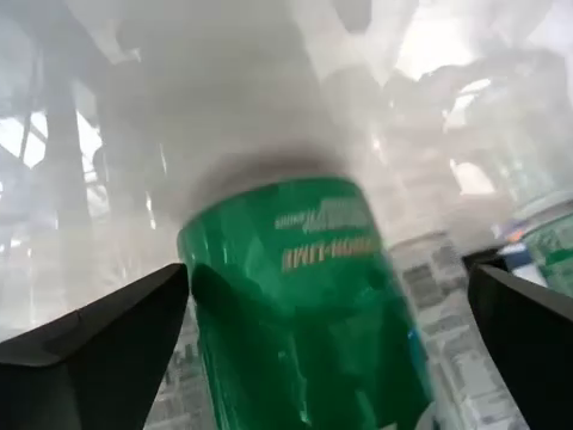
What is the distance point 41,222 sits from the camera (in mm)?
103

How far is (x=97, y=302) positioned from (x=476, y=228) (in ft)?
0.975

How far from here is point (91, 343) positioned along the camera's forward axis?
0.065m

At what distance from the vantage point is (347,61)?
80 millimetres

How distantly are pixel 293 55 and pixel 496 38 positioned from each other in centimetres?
4.9

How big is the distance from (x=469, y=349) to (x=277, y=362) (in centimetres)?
20.8

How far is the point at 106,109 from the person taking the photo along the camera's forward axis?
7.3 cm

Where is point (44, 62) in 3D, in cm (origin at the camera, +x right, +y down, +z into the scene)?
(-3.8, -2.4, 6.0)

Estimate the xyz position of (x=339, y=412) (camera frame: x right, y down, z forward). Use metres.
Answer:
(0.012, 0.045, 0.088)

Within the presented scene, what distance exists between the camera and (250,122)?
0.090 meters

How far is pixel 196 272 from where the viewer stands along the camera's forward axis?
0.108 m

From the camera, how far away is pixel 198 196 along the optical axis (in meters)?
0.116

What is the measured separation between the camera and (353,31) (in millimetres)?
73

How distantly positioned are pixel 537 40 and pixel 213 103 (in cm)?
7.9

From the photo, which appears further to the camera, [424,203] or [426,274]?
[426,274]

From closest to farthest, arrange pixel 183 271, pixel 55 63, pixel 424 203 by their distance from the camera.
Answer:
pixel 55 63, pixel 183 271, pixel 424 203

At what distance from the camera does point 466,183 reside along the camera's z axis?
18.3 cm

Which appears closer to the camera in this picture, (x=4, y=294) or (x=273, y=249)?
(x=273, y=249)

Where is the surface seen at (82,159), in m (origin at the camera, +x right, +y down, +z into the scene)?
(-0.045, -0.012, 0.084)

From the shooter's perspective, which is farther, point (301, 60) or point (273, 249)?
point (273, 249)

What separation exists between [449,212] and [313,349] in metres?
0.165

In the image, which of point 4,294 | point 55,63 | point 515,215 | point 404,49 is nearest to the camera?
point 55,63

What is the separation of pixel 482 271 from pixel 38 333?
10.1 cm
